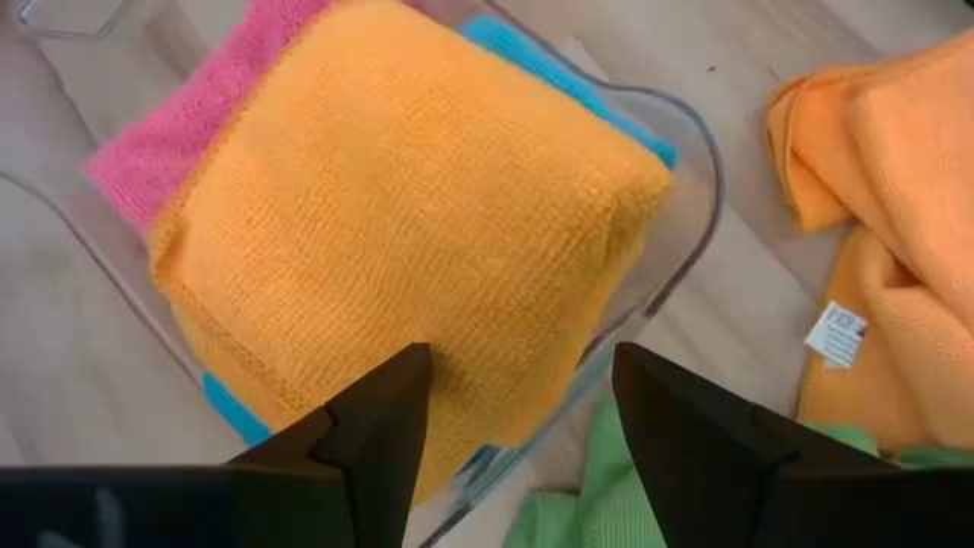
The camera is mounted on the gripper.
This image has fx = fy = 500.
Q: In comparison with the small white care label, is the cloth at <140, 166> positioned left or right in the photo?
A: left
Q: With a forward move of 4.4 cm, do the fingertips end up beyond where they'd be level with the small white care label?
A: no
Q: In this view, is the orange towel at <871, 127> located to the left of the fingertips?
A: no
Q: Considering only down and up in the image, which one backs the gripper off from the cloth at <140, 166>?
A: down
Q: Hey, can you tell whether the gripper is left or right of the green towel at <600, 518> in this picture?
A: left
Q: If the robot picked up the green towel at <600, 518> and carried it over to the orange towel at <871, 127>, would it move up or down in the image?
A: up
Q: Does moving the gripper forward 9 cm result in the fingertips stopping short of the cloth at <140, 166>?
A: yes
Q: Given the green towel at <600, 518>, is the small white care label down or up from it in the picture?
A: up
